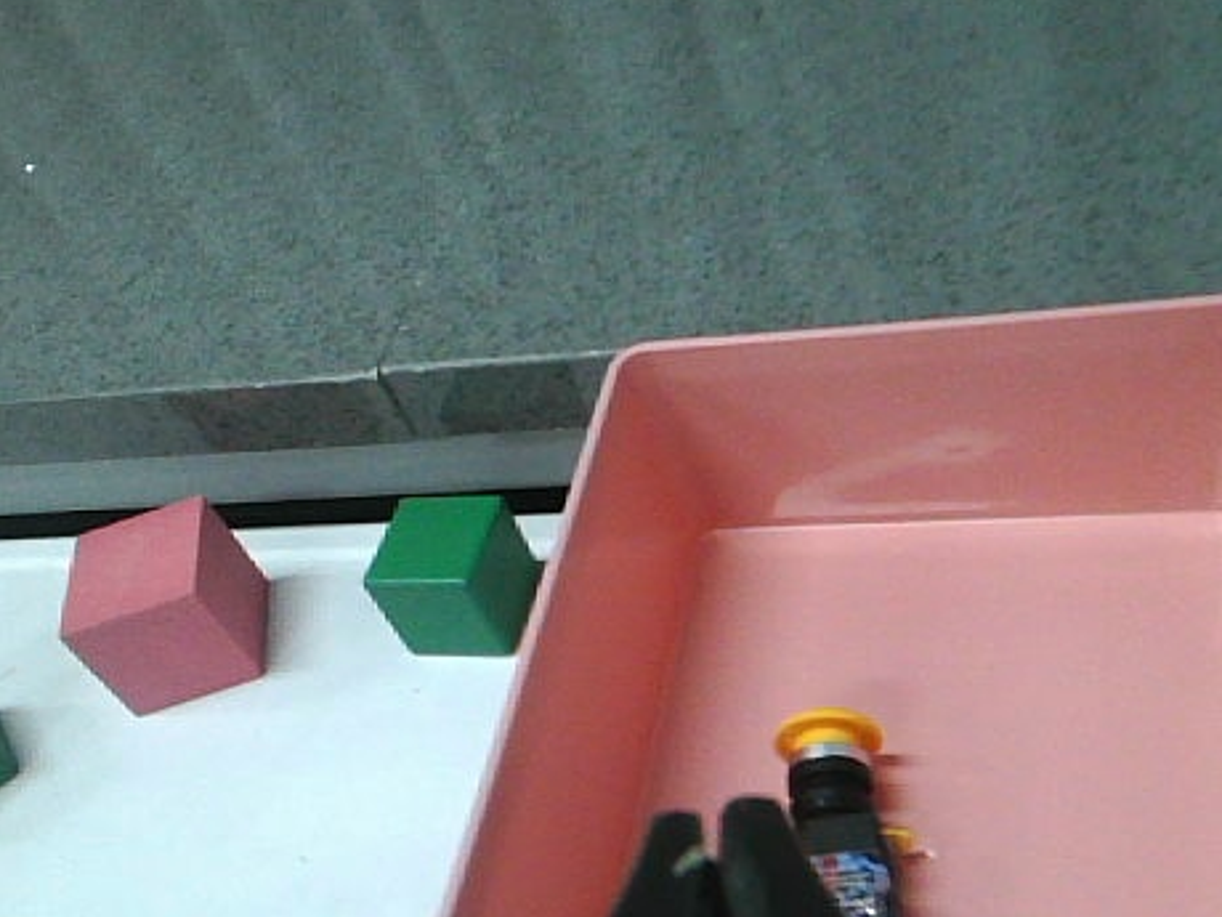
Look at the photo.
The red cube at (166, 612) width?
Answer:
The true width of the red cube at (166, 612) is 8.8 cm.
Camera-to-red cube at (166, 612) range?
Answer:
The red cube at (166, 612) has a depth from the camera of 53.7 cm.
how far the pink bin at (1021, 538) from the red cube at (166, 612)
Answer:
The distance of the pink bin at (1021, 538) from the red cube at (166, 612) is about 34.8 cm.
